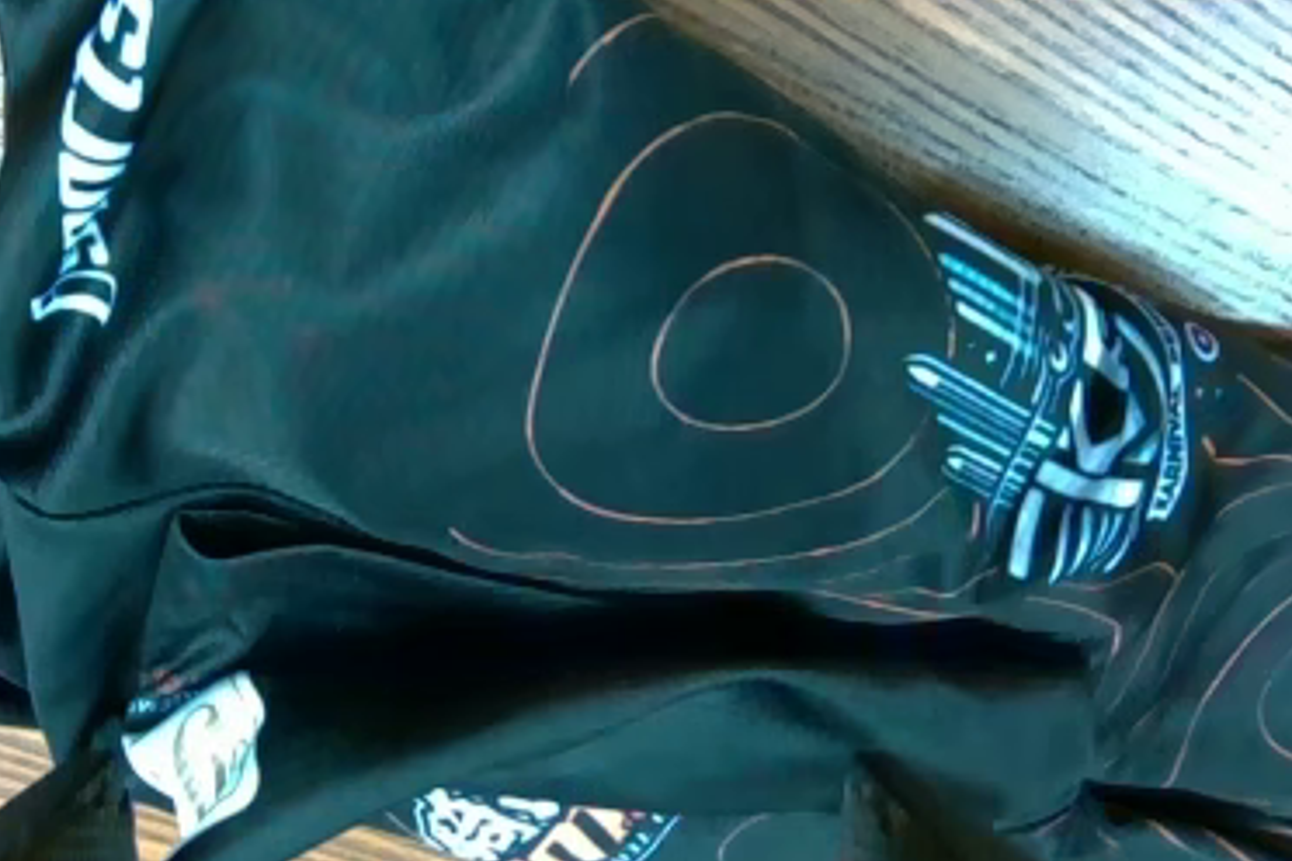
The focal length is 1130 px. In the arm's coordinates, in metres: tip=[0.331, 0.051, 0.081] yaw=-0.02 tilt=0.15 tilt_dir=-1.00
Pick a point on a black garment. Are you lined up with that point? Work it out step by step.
Black garment: pixel (467, 400)
Where the gripper would land: (450, 389)
Offset right in the image ≈ 0.002 m
Offset up in the image ≈ -0.002 m
Image right, in the arm's axes = (cos(yaw), sin(yaw)) = (cos(-0.02), sin(-0.02)) = (1.000, -0.020)
Image up, in the arm's axes = (-sin(yaw), cos(yaw)) = (0.020, 1.000)
Move = offset right × image right + offset up × image up = 0.002 × (1.000, -0.020) + (-0.002) × (0.020, 1.000) = (0.002, -0.002) m
New position = tip + move = (0.331, 0.051) + (0.002, -0.002) = (0.333, 0.049) m
Length of the move = √(0.002² + (-0.002)²) = 0.003 m
Lined up (within 0.02 m)? 0.003 < 0.02, so yes
